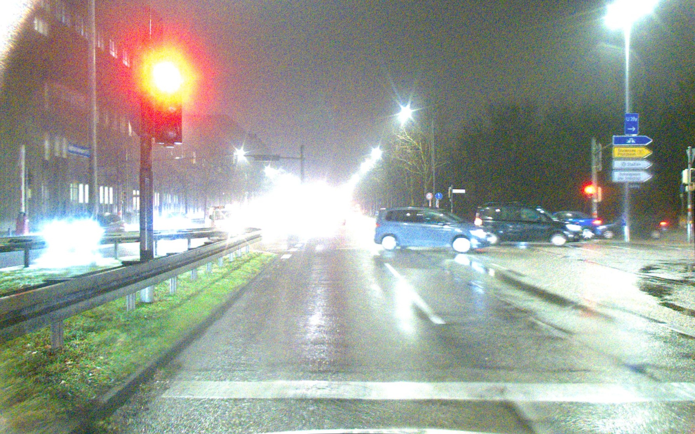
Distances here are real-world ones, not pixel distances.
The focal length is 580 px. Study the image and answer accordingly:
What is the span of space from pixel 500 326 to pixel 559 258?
461 inches

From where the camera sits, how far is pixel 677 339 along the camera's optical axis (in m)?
7.36

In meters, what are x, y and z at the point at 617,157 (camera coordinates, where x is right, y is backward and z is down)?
(11.77, -25.99, -2.37)

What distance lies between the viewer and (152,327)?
665cm

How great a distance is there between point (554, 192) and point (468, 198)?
547 inches

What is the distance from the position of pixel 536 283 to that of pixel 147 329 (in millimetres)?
9248

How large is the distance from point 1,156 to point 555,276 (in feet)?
135

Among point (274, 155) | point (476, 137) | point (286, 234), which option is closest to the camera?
point (286, 234)

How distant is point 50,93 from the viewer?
49059 mm

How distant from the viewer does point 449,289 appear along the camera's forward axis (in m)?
11.9

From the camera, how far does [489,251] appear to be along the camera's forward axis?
22260 millimetres

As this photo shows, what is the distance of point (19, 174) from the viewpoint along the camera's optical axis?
3674 cm

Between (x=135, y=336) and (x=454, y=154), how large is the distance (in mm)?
48935

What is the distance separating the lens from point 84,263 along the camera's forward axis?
47.5 feet

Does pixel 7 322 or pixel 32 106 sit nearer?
pixel 7 322

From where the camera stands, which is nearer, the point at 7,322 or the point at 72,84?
the point at 7,322

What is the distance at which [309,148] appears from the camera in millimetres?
42040

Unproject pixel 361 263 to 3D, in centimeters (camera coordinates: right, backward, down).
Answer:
(25, -1784, 146)

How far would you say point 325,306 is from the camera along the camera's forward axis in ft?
32.0

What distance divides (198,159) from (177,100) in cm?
3764

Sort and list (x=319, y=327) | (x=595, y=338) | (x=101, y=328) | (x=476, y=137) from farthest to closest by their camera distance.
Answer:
(x=476, y=137) > (x=319, y=327) > (x=595, y=338) > (x=101, y=328)

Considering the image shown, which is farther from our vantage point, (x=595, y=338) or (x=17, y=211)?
(x=17, y=211)

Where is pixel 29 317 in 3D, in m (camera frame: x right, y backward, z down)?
(-2.37, -4.27, 0.72)
